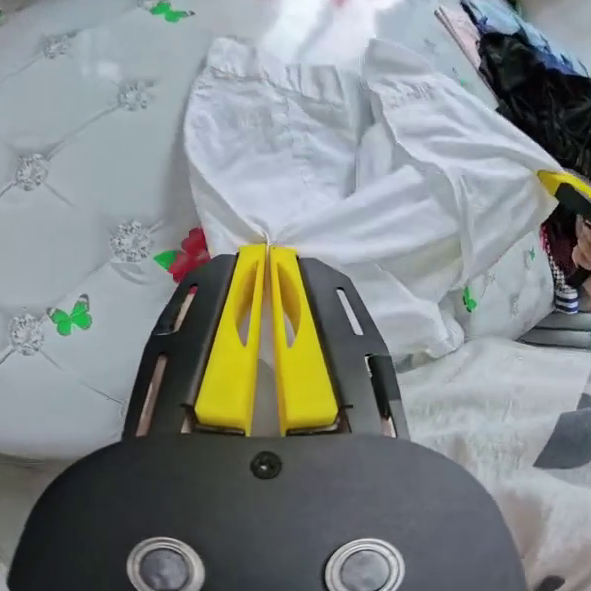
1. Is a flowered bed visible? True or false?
True
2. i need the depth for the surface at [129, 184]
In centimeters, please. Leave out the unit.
20.5
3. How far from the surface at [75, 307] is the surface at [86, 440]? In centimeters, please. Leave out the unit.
12.2
